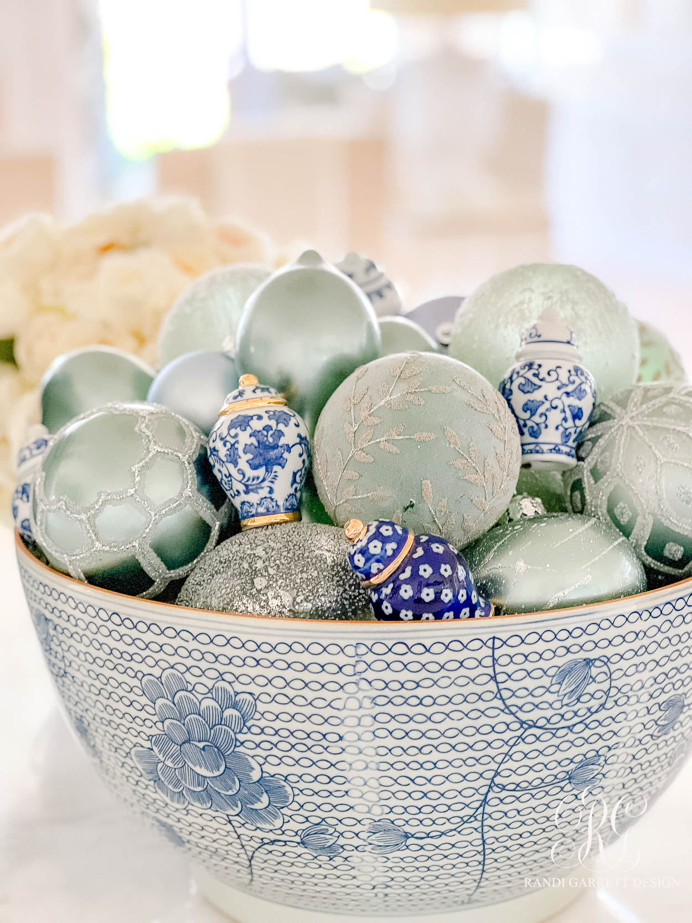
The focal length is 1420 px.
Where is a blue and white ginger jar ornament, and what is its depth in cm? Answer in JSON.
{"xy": [549, 394], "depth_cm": 59.0}
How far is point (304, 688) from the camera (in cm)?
50.7
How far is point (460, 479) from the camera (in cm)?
55.8
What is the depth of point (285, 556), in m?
0.545
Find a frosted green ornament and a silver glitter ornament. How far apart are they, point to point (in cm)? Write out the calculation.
Frosted green ornament: at (418, 447), depth ~ 56.2 cm
Silver glitter ornament: at (127, 499), depth ~ 57.2 cm
Gap in the image plane ~ 11.8 cm
Depth gap = 57.2 - 56.2 = 1.0 cm
Total distance = sqrt(gap in the image plane**2 + depth gap**2) = sqrt(11.8**2 + 1.0**2) = 11.8 cm
